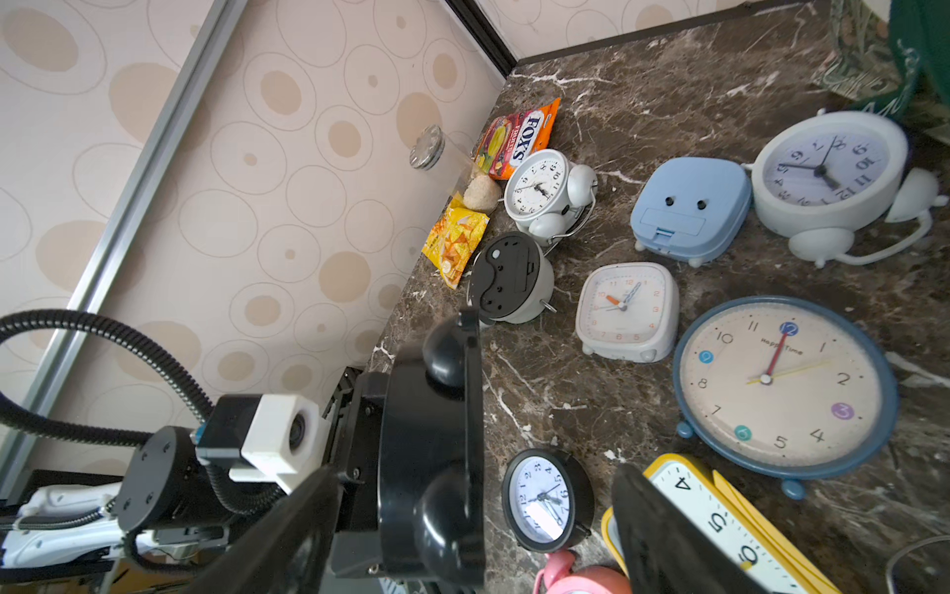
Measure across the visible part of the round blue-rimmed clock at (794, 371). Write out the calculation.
Actual size ≈ 12.1 cm
Edge pixels: (741, 465), (829, 309)
Size in the image = √((829 - 741)² + (465 - 309)²) = 179 px
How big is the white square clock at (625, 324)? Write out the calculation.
Actual size ≈ 9.4 cm
Edge pixels: (621, 359), (634, 262)
Size in the image = √((634 - 621)² + (359 - 262)²) = 98 px
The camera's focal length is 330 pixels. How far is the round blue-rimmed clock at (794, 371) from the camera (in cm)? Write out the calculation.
Depth = focal length × actual size / size in the image = 330 × 12.1 / 179 = 22.3 cm
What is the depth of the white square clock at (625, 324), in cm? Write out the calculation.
Depth = focal length × actual size / size in the image = 330 × 9.4 / 98 = 31.7 cm
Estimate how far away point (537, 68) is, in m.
0.637
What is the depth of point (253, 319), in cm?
61.7
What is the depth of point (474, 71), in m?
0.715
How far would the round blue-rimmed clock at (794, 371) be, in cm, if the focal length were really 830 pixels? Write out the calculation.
Depth = focal length × actual size / size in the image = 830 × 12.1 / 179 = 56.1 cm
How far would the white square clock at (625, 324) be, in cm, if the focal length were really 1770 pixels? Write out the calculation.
Depth = focal length × actual size / size in the image = 1770 × 9.4 / 98 = 169.8 cm
